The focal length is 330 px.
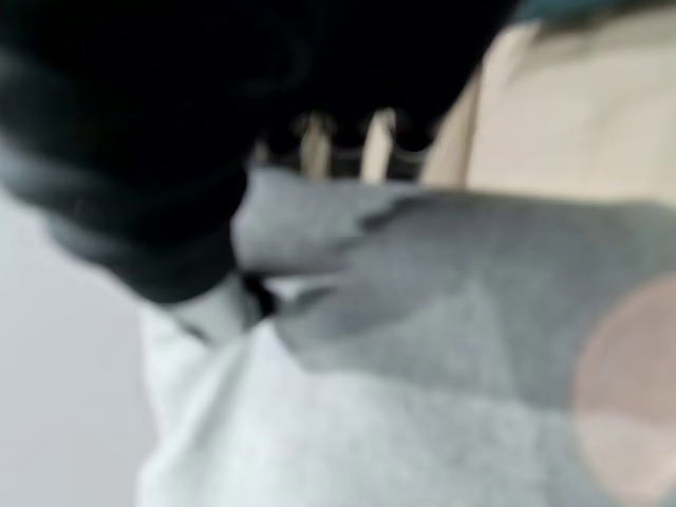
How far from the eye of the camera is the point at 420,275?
100 millimetres

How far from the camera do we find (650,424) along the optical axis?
8.3 cm

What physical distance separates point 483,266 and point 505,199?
0.027m

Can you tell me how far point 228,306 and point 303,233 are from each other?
0.034 metres

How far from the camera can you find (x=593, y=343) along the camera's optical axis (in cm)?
8.4

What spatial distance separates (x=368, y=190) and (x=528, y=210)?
0.170 feet

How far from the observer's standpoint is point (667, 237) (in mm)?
91

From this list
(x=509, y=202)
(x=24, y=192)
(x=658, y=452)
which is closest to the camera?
(x=24, y=192)

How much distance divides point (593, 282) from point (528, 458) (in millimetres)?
48

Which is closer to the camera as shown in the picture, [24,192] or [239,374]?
[24,192]

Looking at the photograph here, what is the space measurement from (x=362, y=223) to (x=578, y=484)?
90 mm

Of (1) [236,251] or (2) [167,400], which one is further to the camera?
(2) [167,400]

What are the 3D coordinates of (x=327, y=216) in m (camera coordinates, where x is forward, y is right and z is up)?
(0.108, 0.002, 0.017)

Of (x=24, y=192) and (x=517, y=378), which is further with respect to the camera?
(x=517, y=378)

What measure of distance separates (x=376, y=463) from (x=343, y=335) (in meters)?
0.036

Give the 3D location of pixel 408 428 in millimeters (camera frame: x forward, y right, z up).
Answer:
(93, 24, -44)

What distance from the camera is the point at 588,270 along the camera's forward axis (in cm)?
8.9

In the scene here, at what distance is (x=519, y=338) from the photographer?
88mm

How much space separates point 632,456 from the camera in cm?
8.4

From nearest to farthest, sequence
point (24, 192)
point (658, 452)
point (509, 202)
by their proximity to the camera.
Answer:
point (24, 192) < point (658, 452) < point (509, 202)

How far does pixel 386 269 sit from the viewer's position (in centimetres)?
10.1

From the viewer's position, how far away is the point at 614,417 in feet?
0.282

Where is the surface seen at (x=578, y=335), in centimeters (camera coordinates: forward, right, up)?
(8.3, 6.4, -1.6)
